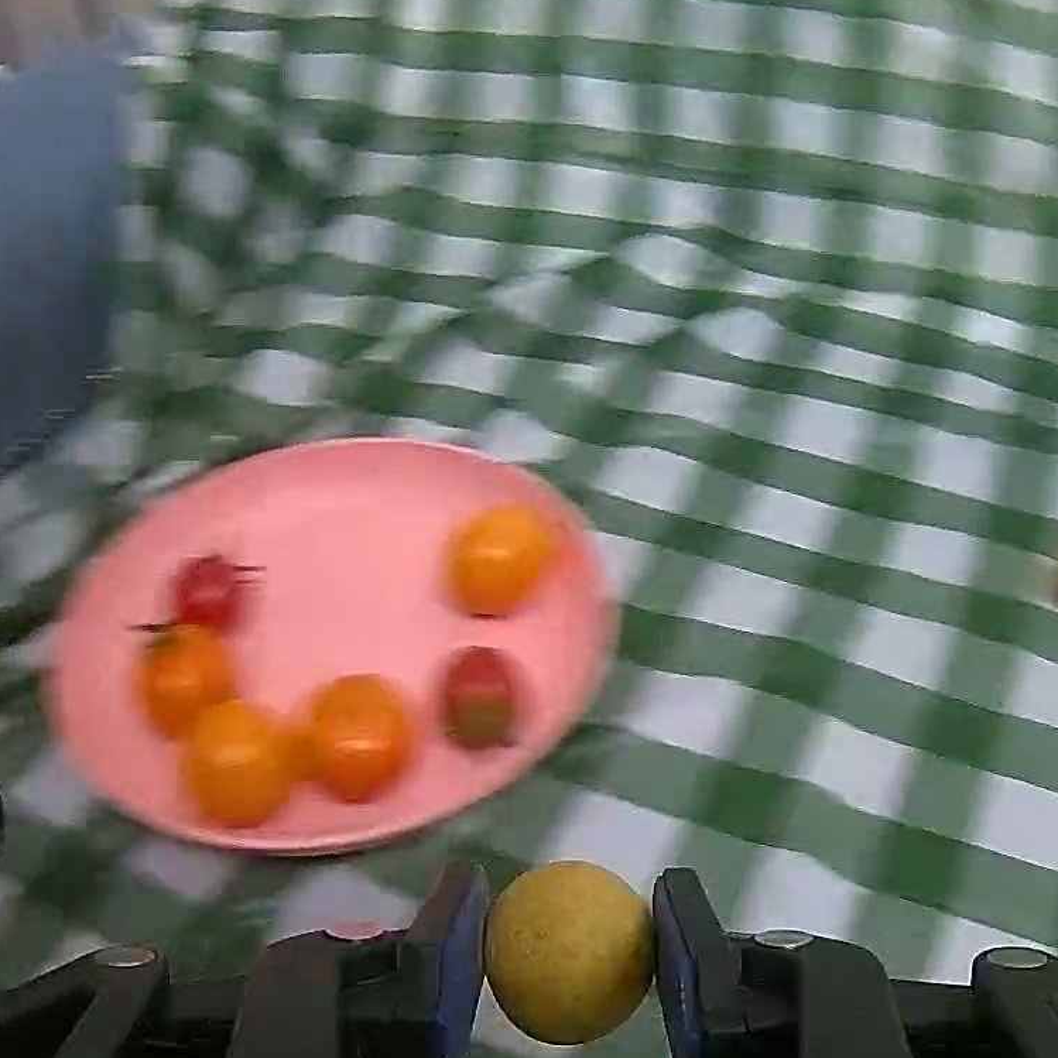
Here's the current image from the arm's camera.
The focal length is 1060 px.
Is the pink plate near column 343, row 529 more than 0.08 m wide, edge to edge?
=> Yes
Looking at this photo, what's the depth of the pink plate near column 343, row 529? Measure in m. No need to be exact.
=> Depth: 0.41 m.
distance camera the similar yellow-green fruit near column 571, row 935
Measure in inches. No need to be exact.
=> Somewhere near 5 in.
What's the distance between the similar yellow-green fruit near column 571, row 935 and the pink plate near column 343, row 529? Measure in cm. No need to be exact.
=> Close to 31 cm.
